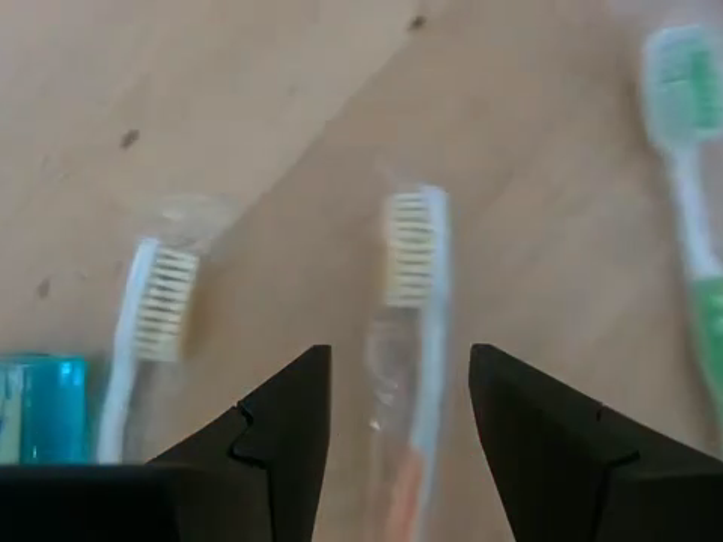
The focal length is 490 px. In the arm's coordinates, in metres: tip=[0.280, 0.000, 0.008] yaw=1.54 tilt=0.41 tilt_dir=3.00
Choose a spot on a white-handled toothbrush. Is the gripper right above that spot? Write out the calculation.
White-handled toothbrush: at (155, 325)
Where the gripper would land: (390, 353)
Gap right in the picture ≈ -0.059 m
Gap up in the picture ≈ 0.007 m
Picture right, in the arm's axes = (cos(yaw), sin(yaw)) = (cos(1.54), sin(1.54)) = (0.031, 1.000)
Picture up, in the arm's axes = (-sin(yaw), cos(yaw)) = (-1.000, 0.031)
Move = gap right × picture right + gap up × picture up = -0.059 × (0.031, 1.000) + 0.007 × (-1.000, 0.031) = (-0.009, -0.059) m
Target = tip + move = (0.280, 0.000) + (-0.009, -0.059) = (0.271, -0.059) m
Distance to move = √((-0.009)² + (-0.059)²) = 0.060 m
Lined up (within 0.02 m)? 0.060 ≥ 0.02, so no
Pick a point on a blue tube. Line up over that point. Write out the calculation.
Blue tube: at (20, 407)
Where the gripper would land: (390, 353)
Gap right in the picture ≈ -0.086 m
Gap up in the picture ≈ -0.011 m
Picture right, in the arm's axes = (cos(yaw), sin(yaw)) = (cos(1.54), sin(1.54)) = (0.031, 1.000)
Picture up, in the arm's axes = (-sin(yaw), cos(yaw)) = (-1.000, 0.031)
Move = gap right × picture right + gap up × picture up = -0.086 × (0.031, 1.000) + (-0.011) × (-1.000, 0.031) = (0.008, -0.086) m
Target = tip + move = (0.280, 0.000) + (0.008, -0.086) = (0.288, -0.086) m
Distance to move = √(0.008² + (-0.086)²) = 0.086 m
Lined up before the move (within 0.02 m)? 0.086 ≥ 0.02, so no
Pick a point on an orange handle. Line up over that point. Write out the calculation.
Orange handle: at (407, 494)
Where the gripper would land: (390, 353)
Gap right in the picture ≈ 0.005 m
Gap up in the picture ≈ -0.035 m
Picture right, in the arm's axes = (cos(yaw), sin(yaw)) = (cos(1.54), sin(1.54)) = (0.031, 1.000)
Picture up, in the arm's axes = (-sin(yaw), cos(yaw)) = (-1.000, 0.031)
Move = gap right × picture right + gap up × picture up = 0.005 × (0.031, 1.000) + (-0.035) × (-1.000, 0.031) = (0.035, 0.004) m
Target = tip + move = (0.280, 0.000) + (0.035, 0.004) = (0.315, 0.004) m
Distance to move = √(0.035² + 0.004²) = 0.035 m
Lined up before the move (within 0.02 m)? 0.035 ≥ 0.02, so no
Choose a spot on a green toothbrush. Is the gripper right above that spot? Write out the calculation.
Green toothbrush: at (710, 286)
Where the gripper would land: (390, 353)
Gap right in the picture ≈ 0.083 m
Gap up in the picture ≈ 0.018 m
Picture right, in the arm's axes = (cos(yaw), sin(yaw)) = (cos(1.54), sin(1.54)) = (0.031, 1.000)
Picture up, in the arm's axes = (-sin(yaw), cos(yaw)) = (-1.000, 0.031)
Move = gap right × picture right + gap up × picture up = 0.083 × (0.031, 1.000) + 0.018 × (-1.000, 0.031) = (-0.015, 0.084) m
Target = tip + move = (0.280, 0.000) + (-0.015, 0.084) = (0.265, 0.084) m
Distance to move = √((-0.015)² + 0.084²) = 0.085 m
Lined up (within 0.02 m)? 0.085 ≥ 0.02, so no
